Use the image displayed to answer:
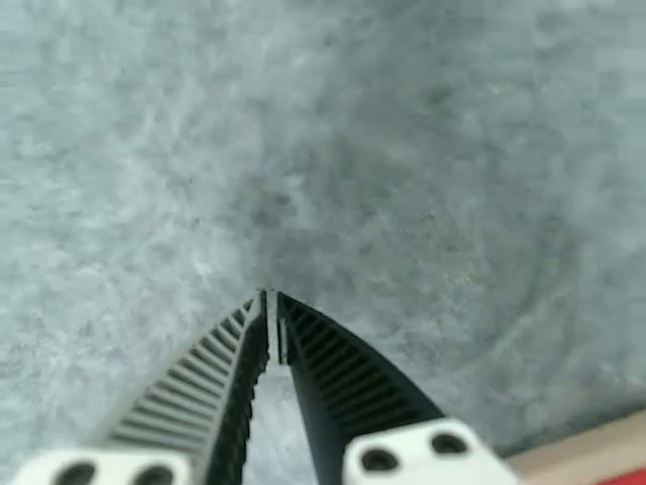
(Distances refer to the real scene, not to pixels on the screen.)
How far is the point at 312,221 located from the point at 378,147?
0.025 meters

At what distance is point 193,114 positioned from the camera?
112mm

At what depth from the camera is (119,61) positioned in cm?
11.0

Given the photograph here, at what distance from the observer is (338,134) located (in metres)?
0.111

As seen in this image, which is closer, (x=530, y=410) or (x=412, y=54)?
(x=412, y=54)

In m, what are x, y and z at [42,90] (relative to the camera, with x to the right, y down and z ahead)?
(-0.070, -0.040, 0.113)

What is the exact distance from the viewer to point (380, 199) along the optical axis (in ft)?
0.375

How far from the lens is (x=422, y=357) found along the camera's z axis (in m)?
0.125

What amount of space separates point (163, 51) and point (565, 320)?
0.395ft

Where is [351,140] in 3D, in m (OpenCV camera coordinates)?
(0.007, -0.027, 0.111)

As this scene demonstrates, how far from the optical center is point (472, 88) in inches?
4.13

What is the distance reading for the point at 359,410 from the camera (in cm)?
8.4

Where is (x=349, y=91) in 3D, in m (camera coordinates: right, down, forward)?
(0.006, -0.038, 0.108)

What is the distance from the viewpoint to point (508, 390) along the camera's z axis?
0.411 ft

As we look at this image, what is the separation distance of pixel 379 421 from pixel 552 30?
90 mm

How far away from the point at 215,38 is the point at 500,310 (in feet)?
0.320

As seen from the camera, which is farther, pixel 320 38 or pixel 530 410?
pixel 530 410

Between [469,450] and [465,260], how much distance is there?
0.180ft

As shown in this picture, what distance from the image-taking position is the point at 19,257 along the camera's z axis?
126mm

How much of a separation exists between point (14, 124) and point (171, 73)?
4.4 cm
